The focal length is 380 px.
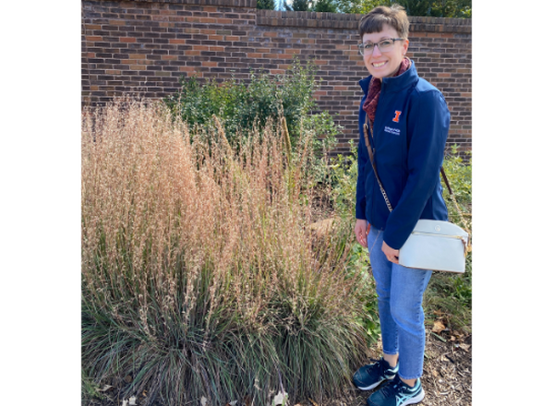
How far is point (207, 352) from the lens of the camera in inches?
93.3

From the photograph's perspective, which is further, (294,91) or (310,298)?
(294,91)

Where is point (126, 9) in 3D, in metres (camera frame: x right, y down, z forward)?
(-2.46, -3.18, 6.30)

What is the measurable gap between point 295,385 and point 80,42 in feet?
20.9

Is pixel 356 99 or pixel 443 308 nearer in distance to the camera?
pixel 443 308

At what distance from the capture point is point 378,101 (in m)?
2.05

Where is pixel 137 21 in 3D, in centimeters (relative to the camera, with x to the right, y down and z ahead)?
(-232, -301, 636)

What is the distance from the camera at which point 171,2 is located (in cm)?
630

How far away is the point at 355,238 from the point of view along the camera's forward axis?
128 inches

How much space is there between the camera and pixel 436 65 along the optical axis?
7.32m

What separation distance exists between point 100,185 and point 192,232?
0.87 metres

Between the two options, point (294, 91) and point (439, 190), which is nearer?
point (439, 190)

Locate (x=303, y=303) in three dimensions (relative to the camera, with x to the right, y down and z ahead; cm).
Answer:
(17, 64, 244)

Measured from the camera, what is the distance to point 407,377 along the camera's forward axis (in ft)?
7.30

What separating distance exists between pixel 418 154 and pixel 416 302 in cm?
80

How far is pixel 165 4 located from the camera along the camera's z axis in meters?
6.32

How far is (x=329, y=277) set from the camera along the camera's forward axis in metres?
2.64

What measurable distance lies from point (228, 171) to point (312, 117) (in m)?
2.59

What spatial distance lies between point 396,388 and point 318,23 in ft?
20.4

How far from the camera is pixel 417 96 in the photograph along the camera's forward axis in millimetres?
1796

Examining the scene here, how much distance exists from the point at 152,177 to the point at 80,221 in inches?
26.6

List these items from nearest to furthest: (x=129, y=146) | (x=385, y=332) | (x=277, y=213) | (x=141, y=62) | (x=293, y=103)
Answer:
(x=385, y=332) → (x=277, y=213) → (x=129, y=146) → (x=293, y=103) → (x=141, y=62)

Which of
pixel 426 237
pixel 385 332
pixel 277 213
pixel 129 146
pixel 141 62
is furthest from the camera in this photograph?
pixel 141 62
